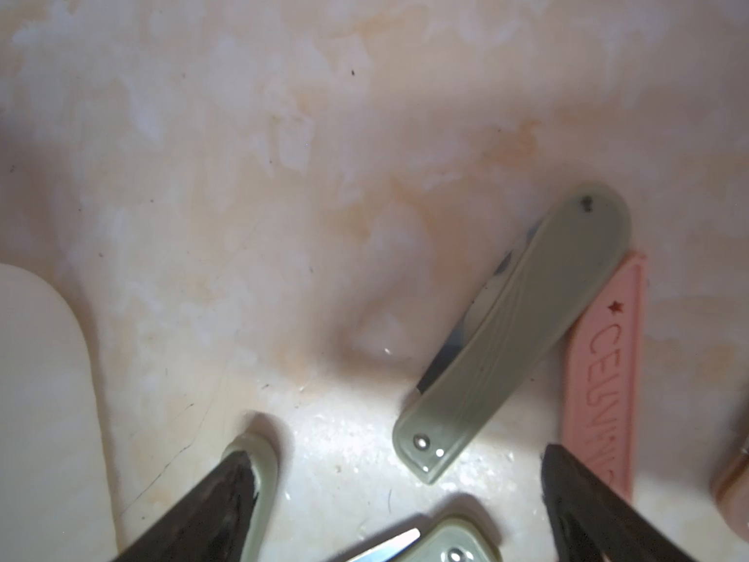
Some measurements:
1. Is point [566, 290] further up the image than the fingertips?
yes
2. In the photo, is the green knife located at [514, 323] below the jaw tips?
no
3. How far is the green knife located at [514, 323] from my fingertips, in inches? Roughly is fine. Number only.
2
